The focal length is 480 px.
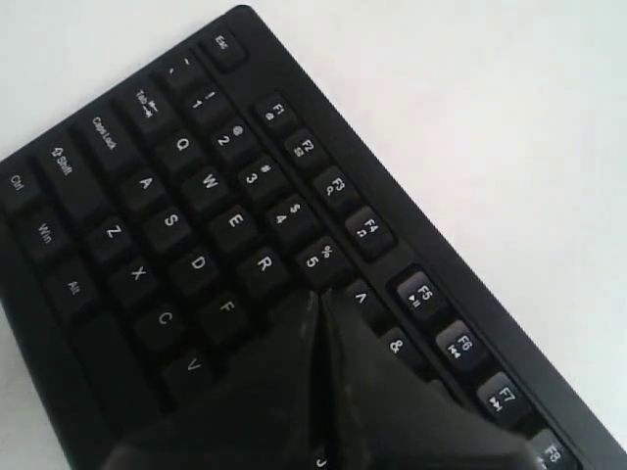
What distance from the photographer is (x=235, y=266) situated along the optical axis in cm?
16.8

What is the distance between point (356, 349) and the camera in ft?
0.28

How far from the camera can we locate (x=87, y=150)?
0.19m

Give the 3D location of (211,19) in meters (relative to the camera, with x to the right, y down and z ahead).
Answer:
(-0.045, -0.087, 0.214)

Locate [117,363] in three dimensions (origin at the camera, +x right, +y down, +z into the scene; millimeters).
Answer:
(-65, 49, 162)

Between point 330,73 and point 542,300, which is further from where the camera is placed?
point 330,73

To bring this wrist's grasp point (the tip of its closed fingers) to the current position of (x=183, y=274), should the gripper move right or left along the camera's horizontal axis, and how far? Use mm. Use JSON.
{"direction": "left", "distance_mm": 46}

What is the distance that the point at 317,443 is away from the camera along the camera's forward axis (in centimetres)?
14.8

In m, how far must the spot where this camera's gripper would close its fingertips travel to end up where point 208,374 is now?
0.06

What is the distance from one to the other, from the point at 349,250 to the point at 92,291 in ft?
0.30

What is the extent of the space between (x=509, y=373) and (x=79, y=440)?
13.9 centimetres

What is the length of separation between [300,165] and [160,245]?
2.26 inches

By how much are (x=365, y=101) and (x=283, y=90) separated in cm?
3.5

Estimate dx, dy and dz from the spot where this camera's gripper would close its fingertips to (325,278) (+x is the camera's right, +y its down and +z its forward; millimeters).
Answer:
(3, -13, 43)

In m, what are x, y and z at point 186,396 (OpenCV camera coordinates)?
(-0.041, 0.058, 0.157)

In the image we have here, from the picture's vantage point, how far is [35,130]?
204mm

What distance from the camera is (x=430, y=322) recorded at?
0.514ft

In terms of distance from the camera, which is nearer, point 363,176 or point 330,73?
point 363,176

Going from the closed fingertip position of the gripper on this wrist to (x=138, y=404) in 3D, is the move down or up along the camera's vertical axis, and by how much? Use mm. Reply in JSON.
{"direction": "down", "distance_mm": 27}

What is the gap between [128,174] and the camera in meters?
0.18

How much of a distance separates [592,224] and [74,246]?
0.19 metres

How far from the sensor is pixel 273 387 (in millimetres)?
72

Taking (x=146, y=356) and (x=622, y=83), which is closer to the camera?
(x=146, y=356)

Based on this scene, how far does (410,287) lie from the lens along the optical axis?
0.524 feet

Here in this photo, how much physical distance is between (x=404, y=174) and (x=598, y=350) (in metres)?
0.09
